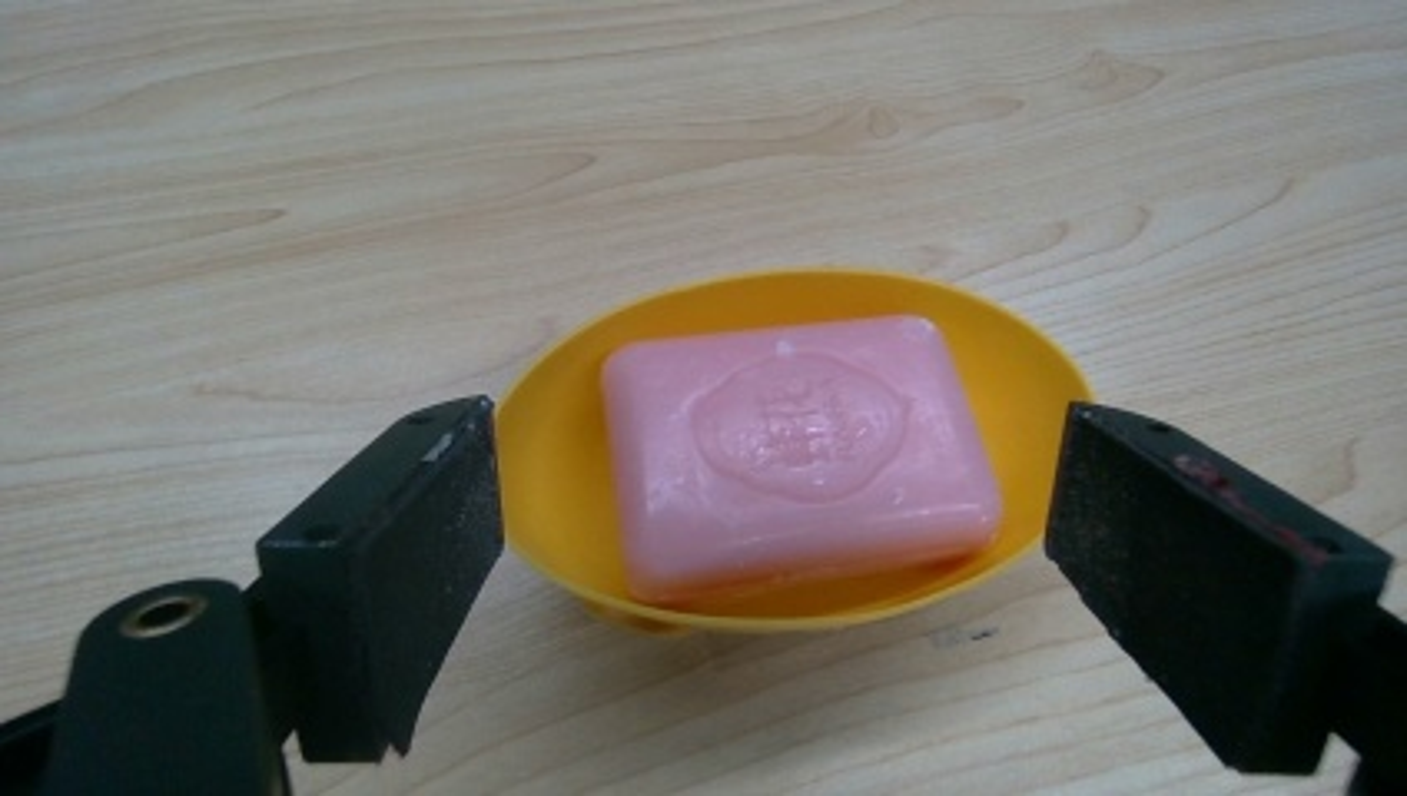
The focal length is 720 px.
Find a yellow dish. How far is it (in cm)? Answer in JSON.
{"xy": [1023, 379], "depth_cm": 16.2}
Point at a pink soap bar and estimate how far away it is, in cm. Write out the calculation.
Position in the image: (798, 456)
Endpoints: (616, 478), (974, 427)
Size in the image = √((974 - 616)² + (478 - 427)²) = 362 px
Physical size ≈ 7.3 cm
Depth = focal length · physical size / size in the image = 720 · 7.3 / 362 = 14.5 cm
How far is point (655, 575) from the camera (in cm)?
13.2
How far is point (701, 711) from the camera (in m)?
0.172
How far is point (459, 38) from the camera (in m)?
0.264
